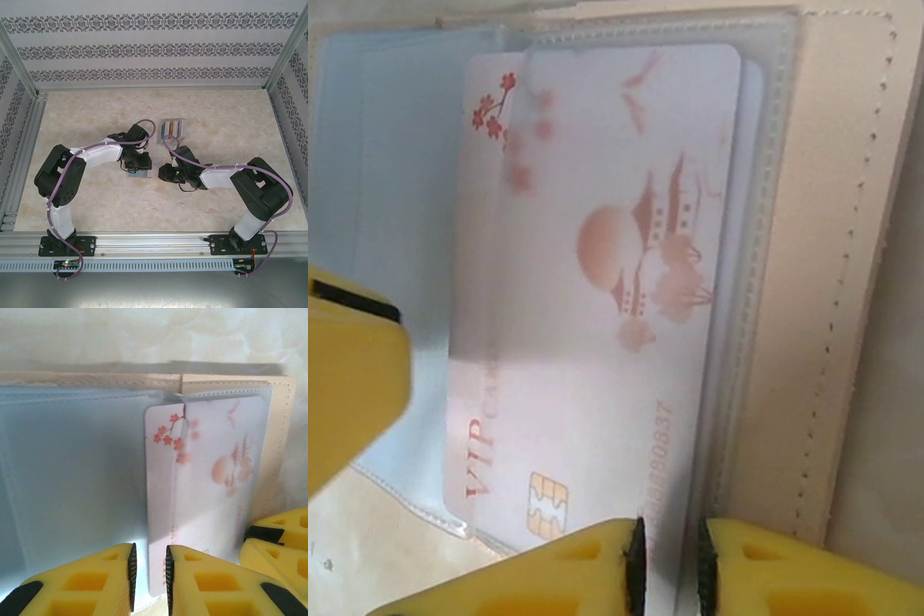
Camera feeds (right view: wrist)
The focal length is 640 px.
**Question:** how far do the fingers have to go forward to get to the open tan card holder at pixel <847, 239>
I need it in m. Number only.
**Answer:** 0.010

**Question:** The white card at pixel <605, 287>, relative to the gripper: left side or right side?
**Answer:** left

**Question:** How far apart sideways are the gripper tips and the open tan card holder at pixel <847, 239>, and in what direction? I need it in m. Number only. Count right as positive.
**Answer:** +0.023

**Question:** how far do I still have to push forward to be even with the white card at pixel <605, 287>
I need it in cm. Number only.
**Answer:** 2.3

